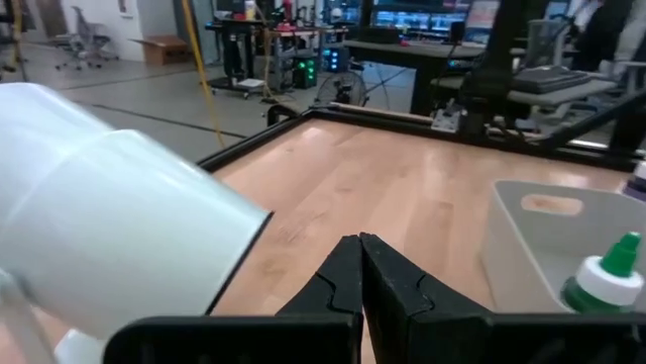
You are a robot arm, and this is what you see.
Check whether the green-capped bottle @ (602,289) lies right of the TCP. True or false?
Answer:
true
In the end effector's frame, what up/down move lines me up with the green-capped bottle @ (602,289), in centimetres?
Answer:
Shift 7.0 centimetres down.
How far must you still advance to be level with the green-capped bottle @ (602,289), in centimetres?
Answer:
It's 6.7 centimetres.
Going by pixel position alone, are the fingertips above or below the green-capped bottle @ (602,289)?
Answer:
In the photo, the fingertips are above the green-capped bottle @ (602,289).
